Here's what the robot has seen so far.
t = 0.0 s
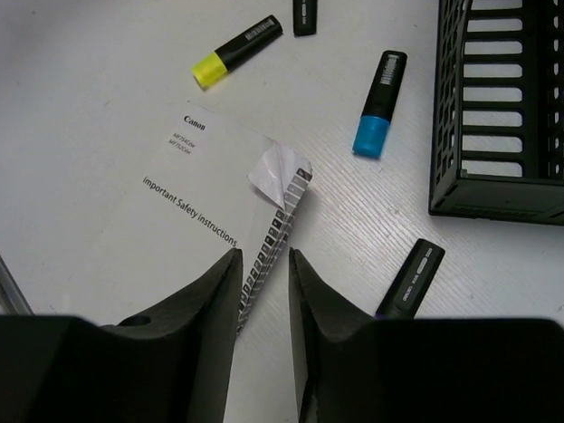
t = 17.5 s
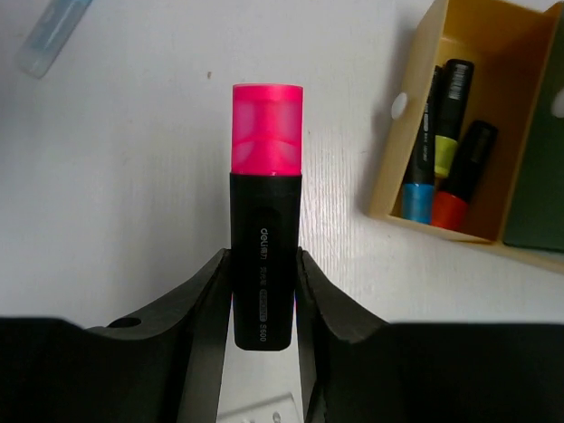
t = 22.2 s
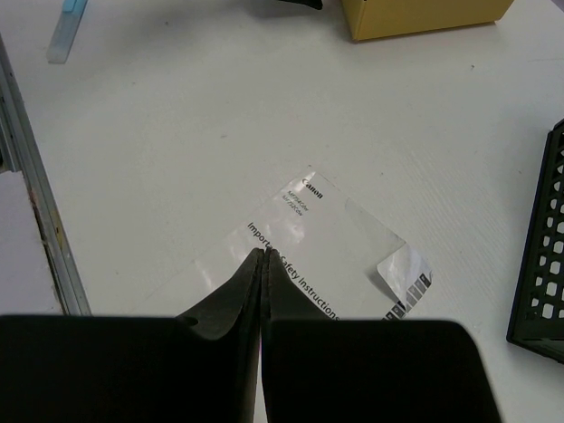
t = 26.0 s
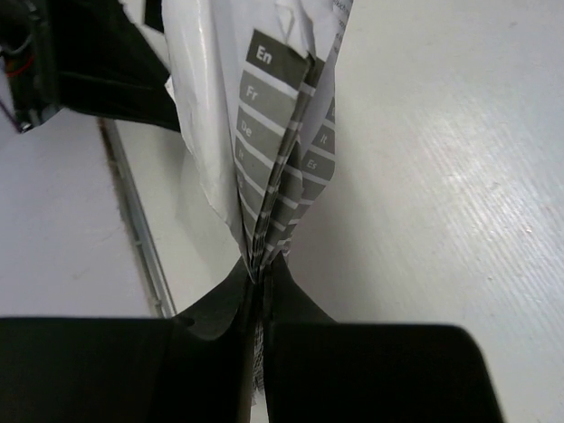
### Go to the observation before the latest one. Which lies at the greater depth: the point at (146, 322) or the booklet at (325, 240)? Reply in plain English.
The booklet at (325, 240) is the farther one.

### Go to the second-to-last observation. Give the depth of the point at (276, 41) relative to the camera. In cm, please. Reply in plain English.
Estimated at 47.3 cm.

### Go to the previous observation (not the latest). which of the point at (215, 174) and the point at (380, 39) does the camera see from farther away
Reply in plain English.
The point at (380, 39) sits farther back.

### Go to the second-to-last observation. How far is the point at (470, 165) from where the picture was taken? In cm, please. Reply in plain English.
40.7 cm from the camera.

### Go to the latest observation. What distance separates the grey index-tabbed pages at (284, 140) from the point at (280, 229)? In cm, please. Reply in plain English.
I get 3.0 cm.

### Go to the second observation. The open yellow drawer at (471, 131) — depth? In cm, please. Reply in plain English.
The depth is 31.2 cm.

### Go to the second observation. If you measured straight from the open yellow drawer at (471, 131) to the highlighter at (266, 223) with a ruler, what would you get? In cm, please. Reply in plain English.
It's about 26.0 cm.

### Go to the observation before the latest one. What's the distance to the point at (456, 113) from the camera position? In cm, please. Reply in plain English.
Roughly 43.2 cm from the viewpoint.

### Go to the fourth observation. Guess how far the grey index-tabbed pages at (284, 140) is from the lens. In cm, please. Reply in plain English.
About 8.2 cm from the camera.

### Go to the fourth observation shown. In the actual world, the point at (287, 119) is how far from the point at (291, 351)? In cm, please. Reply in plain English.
Best guess: 5.7 cm.

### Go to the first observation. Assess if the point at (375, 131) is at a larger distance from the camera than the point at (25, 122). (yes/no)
No.

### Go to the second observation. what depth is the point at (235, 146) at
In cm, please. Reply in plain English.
Roughly 13.3 cm.

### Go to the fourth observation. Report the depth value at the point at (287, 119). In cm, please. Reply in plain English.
The camera is 7.9 cm from the point at (287, 119).

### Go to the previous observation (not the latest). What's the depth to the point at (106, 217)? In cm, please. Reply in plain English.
38.7 cm.

